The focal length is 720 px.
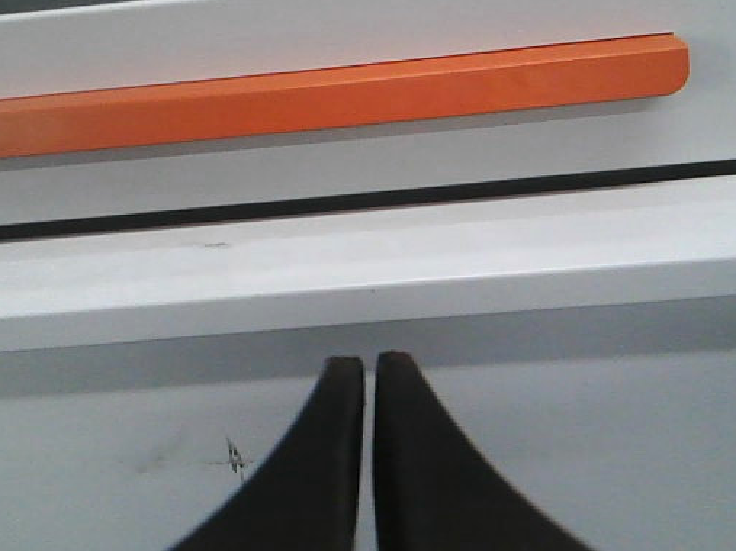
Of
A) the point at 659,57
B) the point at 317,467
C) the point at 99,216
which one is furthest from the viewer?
the point at 99,216

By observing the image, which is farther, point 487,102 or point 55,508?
point 55,508

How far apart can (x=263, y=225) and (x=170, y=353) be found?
0.238 feet

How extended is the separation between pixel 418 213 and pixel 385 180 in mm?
22

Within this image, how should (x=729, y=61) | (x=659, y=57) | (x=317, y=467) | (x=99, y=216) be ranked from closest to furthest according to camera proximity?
(x=317, y=467) < (x=659, y=57) < (x=729, y=61) < (x=99, y=216)

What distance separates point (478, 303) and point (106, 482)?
20.6cm

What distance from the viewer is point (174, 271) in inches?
12.33

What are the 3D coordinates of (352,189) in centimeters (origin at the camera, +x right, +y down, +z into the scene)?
(-0.7, -4.1, 33.6)

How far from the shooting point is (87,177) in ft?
1.11

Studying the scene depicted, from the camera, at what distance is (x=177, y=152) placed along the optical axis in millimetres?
330

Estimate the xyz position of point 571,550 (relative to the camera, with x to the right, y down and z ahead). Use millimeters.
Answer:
(18, 25, 67)

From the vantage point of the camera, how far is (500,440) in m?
0.34

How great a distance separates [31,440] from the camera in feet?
1.14

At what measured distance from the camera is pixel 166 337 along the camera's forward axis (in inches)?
11.80

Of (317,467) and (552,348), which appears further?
(552,348)

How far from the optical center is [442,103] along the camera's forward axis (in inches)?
11.48

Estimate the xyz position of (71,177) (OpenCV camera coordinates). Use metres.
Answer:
(-0.140, -0.047, 0.340)

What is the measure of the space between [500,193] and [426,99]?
0.07 meters

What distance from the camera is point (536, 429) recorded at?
33.6 centimetres

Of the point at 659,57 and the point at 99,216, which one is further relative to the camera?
the point at 99,216

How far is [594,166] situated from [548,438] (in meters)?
0.13

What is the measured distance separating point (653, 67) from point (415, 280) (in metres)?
0.12

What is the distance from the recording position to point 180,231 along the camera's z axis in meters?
0.35
